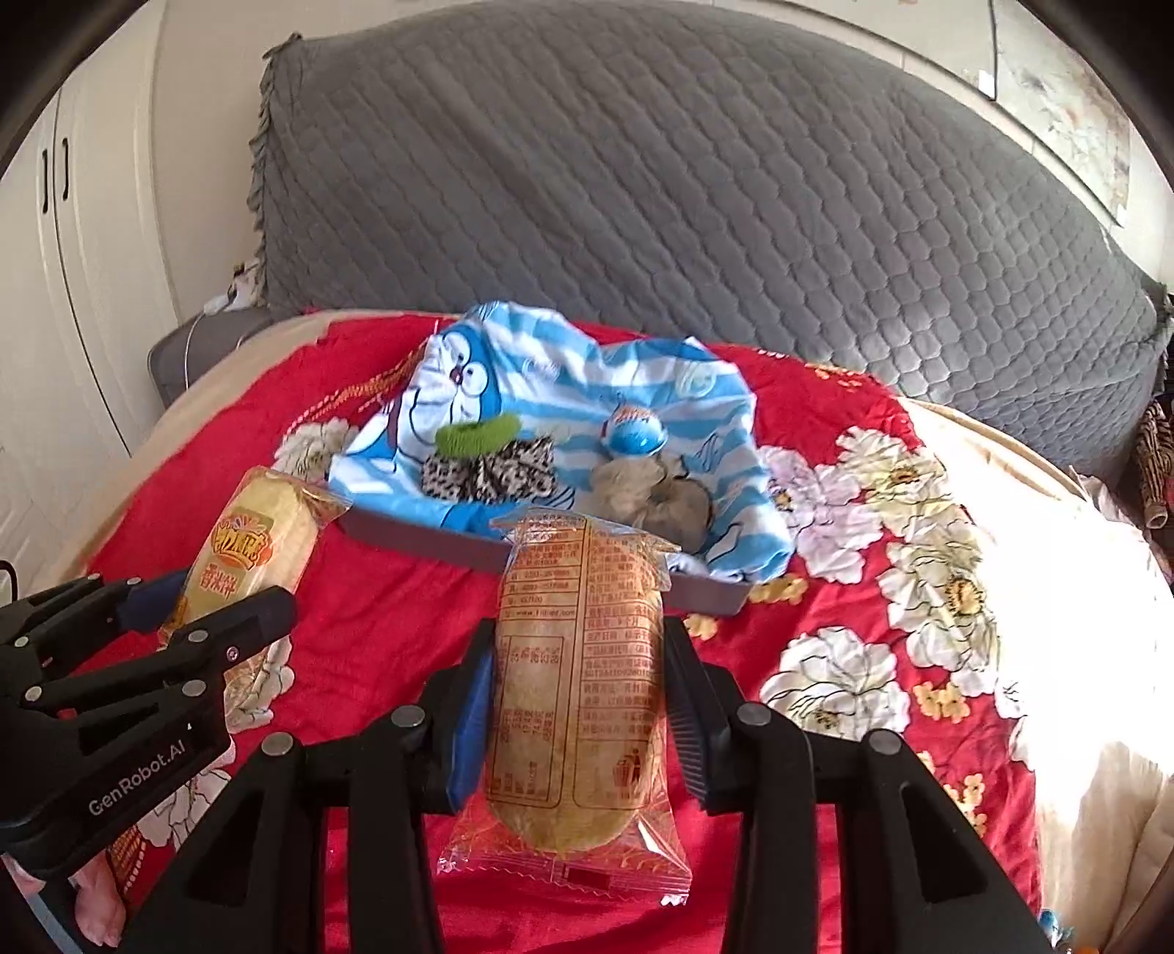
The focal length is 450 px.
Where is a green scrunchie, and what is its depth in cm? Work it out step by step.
Pixel: (475, 439)
Opposite edges: (436, 446), (519, 429)
Apparent span = √((519 − 436)² + (446 − 429)²) = 85 px
True span ≈ 6.7 cm
Depth = focal length × true span / apparent span = 450 × 6.7 / 85 = 35.5 cm
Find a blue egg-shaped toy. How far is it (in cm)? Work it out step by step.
Pixel: (633, 432)
Opposite edges: (602, 430), (665, 430)
Apparent span = 665 − 602 = 63 px
True span ≈ 4.9 cm
Depth = focal length × true span / apparent span = 450 × 4.9 / 63 = 35.0 cm
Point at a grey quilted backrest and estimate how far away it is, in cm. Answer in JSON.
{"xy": [706, 173], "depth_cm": 47.5}
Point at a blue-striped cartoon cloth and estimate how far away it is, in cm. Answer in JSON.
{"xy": [527, 362], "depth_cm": 41.8}
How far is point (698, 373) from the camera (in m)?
0.379
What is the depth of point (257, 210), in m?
0.552
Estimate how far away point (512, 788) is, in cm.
8.3
